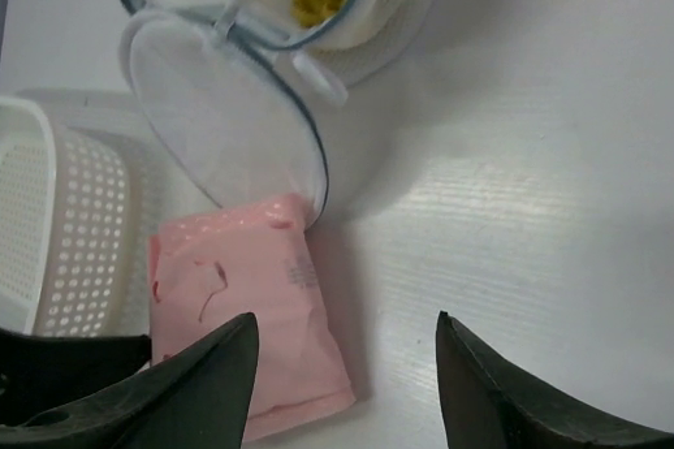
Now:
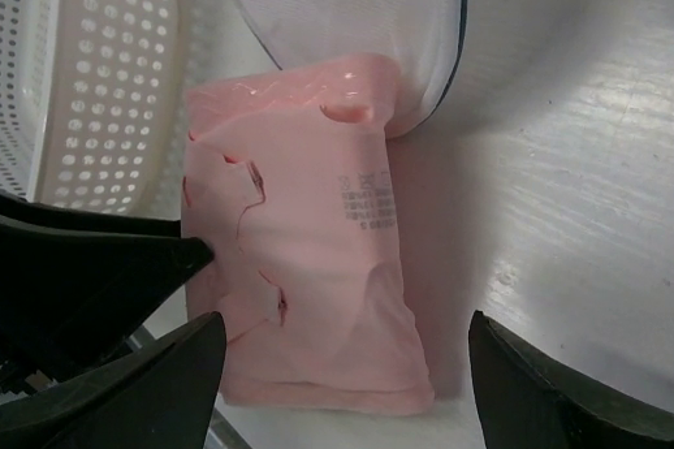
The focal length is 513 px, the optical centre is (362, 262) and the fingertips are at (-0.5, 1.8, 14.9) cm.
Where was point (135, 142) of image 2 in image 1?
[105, 279]
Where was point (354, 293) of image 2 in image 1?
[299, 330]
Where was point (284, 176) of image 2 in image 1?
[242, 267]
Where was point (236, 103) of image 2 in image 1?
[199, 229]
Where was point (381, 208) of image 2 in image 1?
[310, 275]
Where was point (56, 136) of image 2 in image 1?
[50, 279]
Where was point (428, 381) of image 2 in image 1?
[350, 388]
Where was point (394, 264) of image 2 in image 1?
[321, 308]
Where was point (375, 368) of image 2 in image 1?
[317, 381]
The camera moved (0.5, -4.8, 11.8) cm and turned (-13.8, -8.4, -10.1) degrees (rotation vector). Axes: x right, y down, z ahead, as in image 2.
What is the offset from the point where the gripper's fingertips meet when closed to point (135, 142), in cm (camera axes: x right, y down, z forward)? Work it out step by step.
In image 1: (105, 279)
Lens distortion: small
With the camera's turn undone = (105, 279) rotated by (13.8, 8.4, 10.1) degrees = (199, 119)
Parallax in x = 199 - 135 = 64 px
Pixels from centre = 199 - 362 = -163 px
Depth = (focal length × move right - pixels from centre × move ahead) / parallax = (513 × 0.5 - (-163) × 11.8) / 64 = (256.5 - (-1923.4)) / 64 = 2179.9 / 64 = 34.1 cm
Right of the camera ≈ -15.2 cm
Down from the camera ≈ -8.1 cm
Offset = (right, down, depth) - fingertips = (-15.2, -8.1, 34.1) - (-0.5, 1.8, 14.9) = (-14.7, -9.9, 19.2) cm
Between the fingers? no
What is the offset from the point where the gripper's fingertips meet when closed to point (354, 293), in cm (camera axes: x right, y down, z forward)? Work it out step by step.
In image 1: (299, 330)
Lens distortion: small
With the camera's turn undone = (299, 330) rotated by (13.8, 8.4, 10.1) degrees = (375, 201)
Parallax in y = 201 - 293 = -92 px
Pixels from centre = 201 - 262 = -61 px
Depth = (focal length × move down - pixels from centre × move ahead) / parallax = (513 × (-4.8) - (-61) × 11.8) / (-92) = (-2462.4 - (-719.8)) / (-92) = -1742.6 / (-92) = 18.9 cm
Right of the camera = (x - centre x) × depth / focal length = (354 - 362) × 18.9 / 513 = -0.3 cm
Down from the camera = (y - centre y) × depth / focal length = (293 - 262) × 18.9 / 513 = 1.1 cm
Offset = (right, down, depth) - fingertips = (-0.3, 1.1, 18.9) - (-0.5, 1.8, 14.9) = (0.2, -0.7, 4.0) cm
Between the fingers? no
